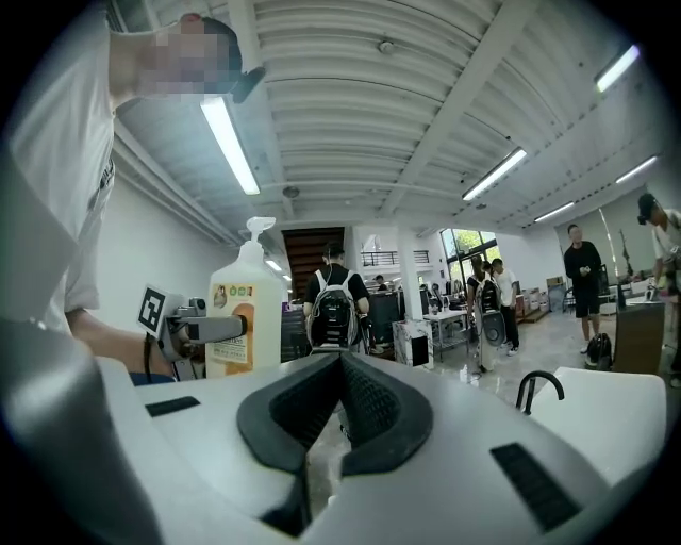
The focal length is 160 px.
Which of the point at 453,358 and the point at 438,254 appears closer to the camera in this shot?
the point at 453,358

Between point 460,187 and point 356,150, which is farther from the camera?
point 460,187

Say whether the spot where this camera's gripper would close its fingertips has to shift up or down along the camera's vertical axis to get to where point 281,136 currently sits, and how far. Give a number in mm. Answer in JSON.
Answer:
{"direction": "up", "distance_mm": 1461}

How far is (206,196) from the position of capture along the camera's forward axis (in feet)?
6.256

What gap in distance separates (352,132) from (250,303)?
1935 mm

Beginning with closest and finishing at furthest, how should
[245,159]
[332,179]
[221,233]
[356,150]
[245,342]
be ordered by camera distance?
[245,342]
[245,159]
[356,150]
[332,179]
[221,233]

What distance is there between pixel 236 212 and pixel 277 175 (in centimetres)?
141.7

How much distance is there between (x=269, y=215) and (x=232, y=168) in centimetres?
142.4

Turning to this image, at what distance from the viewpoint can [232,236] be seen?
8.543 ft

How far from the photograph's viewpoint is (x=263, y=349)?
0.604 feet

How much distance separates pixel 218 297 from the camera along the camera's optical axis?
0.187 metres

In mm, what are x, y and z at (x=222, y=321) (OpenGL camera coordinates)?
(-137, -58, -157)

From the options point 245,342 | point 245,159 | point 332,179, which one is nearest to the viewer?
point 245,342

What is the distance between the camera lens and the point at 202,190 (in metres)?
1.761

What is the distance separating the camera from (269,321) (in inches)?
7.85

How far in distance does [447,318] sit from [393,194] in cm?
226.7

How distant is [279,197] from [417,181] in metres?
2.180

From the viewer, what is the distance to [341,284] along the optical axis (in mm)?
1244

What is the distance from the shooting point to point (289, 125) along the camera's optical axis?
120.9cm

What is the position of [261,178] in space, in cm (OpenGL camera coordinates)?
(-106.8, 125.1, -184.0)

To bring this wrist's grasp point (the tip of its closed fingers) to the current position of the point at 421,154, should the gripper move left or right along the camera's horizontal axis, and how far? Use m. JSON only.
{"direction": "right", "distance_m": 0.953}

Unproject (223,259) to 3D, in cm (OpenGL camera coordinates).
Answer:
(-253.0, 27.8, -302.1)

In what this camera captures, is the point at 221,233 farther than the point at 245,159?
Yes

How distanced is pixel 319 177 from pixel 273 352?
230.4 cm

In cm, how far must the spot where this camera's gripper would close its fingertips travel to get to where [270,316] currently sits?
12.9

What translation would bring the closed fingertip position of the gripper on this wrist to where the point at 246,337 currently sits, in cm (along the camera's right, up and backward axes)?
(-11.1, -2.9, -6.9)

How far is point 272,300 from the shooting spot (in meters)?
0.208
